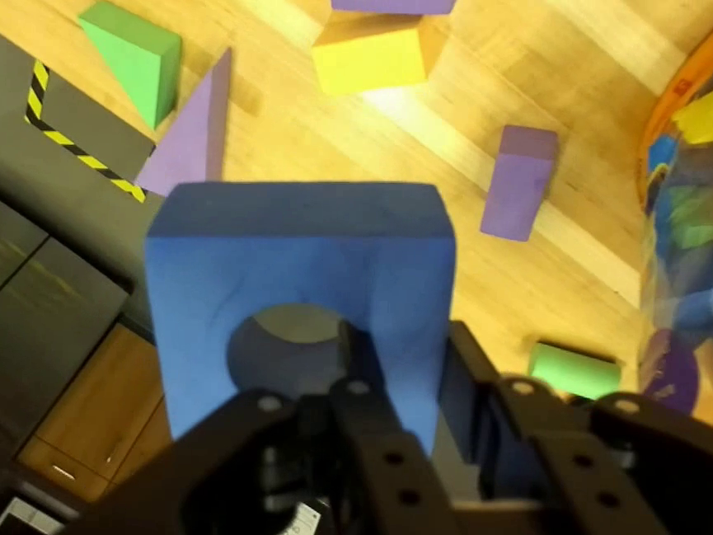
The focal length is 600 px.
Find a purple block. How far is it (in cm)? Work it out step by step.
Position in the image: (525, 161)
Opposite edges: (507, 238), (533, 129)
Size in the image = √((533 − 507)² + (238 − 129)²) = 112 px
Actual size ≈ 8.1 cm
Depth = focal length × actual size ÷ size in the image = 600 × 8.1 ÷ 112 = 43.4 cm
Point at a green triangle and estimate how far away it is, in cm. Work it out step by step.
Position in the image: (137, 46)
Opposite edges: (112, 74), (173, 33)
Size in the image = √((173 − 112)² + (74 − 33)²) = 73 px
Actual size ≈ 5.8 cm
Depth = focal length × actual size ÷ size in the image = 600 × 5.8 ÷ 73 = 47.7 cm
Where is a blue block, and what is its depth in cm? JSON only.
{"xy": [258, 246], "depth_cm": 14.5}
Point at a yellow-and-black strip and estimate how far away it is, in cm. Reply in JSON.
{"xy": [38, 85], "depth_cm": 192.1}
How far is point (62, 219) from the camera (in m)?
2.402
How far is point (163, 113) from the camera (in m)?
0.516
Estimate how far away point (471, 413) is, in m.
0.138
